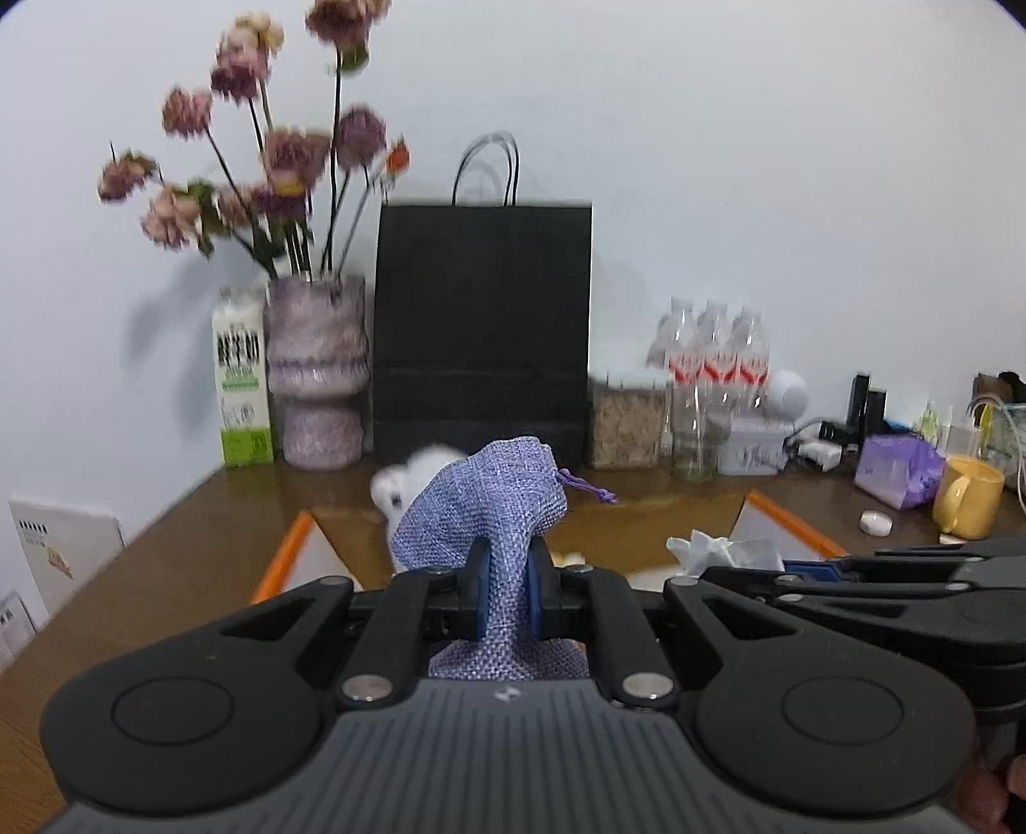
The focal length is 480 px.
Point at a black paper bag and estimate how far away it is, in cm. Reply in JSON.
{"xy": [481, 328], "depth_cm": 54.9}
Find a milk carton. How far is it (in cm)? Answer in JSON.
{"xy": [241, 385], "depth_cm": 55.2}
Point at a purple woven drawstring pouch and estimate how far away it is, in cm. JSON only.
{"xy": [481, 501], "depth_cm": 15.2}
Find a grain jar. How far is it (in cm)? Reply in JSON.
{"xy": [626, 417], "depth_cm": 59.0}
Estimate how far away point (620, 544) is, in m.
0.335
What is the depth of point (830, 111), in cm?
58.1
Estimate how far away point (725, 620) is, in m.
0.083
